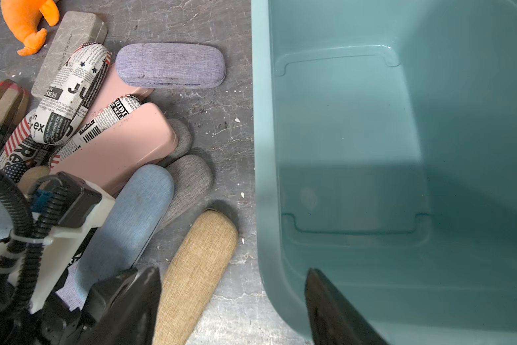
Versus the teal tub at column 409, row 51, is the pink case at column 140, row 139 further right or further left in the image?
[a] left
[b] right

a

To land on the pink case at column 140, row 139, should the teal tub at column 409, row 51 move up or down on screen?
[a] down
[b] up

a

